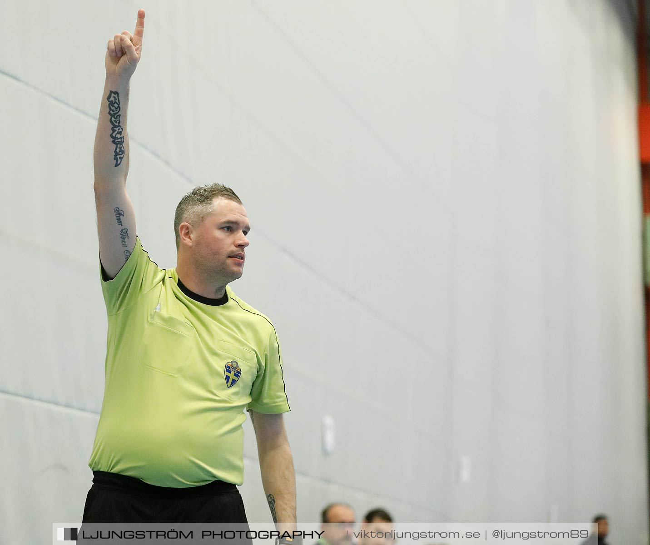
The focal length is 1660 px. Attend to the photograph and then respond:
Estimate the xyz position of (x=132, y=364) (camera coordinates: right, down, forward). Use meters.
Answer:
(-0.46, 0.22, 3.96)

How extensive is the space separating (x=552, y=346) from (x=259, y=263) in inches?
521

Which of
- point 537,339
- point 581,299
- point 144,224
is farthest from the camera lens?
point 581,299

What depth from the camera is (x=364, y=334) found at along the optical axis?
456 inches

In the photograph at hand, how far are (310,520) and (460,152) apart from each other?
6.53 meters

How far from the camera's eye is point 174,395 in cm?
389

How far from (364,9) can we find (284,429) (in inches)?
300

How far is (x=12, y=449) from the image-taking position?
5.33m

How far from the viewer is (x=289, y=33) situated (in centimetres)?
965

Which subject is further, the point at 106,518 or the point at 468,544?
the point at 468,544

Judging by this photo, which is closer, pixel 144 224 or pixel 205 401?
pixel 205 401

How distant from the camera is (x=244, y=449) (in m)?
8.34

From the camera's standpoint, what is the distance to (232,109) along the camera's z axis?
8.34 meters

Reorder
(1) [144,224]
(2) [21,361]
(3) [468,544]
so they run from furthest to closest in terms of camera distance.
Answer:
(3) [468,544], (1) [144,224], (2) [21,361]

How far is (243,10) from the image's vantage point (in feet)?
28.2

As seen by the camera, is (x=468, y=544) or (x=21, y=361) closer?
(x=21, y=361)

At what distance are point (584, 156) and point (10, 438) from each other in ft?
68.0

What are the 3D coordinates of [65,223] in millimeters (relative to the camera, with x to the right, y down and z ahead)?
(-936, -177, 5961)

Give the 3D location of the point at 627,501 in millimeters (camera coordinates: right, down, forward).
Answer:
(5146, 3898, 28156)

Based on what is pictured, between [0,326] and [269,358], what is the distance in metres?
1.29

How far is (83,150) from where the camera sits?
6.18 m

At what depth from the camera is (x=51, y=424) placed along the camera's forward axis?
18.7 feet

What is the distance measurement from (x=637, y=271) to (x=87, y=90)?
26229 millimetres
